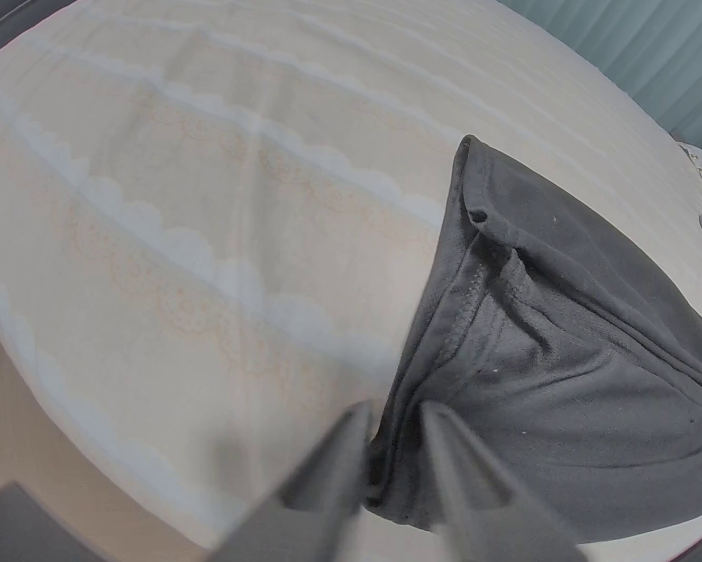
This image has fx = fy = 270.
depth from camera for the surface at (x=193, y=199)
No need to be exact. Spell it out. One hundred ten millimetres
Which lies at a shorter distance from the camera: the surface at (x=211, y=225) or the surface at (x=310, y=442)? The surface at (x=310, y=442)
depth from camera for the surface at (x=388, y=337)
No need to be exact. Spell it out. One hundred two millimetres
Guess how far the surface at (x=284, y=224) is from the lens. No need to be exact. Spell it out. One hundred thirteen millimetres
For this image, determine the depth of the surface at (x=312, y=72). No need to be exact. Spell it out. One hundred sixty-two millimetres
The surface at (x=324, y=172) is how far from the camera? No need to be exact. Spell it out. One hundred twenty-nine millimetres
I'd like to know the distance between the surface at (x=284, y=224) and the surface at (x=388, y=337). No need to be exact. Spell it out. Sixty-two millimetres
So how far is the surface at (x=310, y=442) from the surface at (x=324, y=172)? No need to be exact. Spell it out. One hundred fifteen millimetres
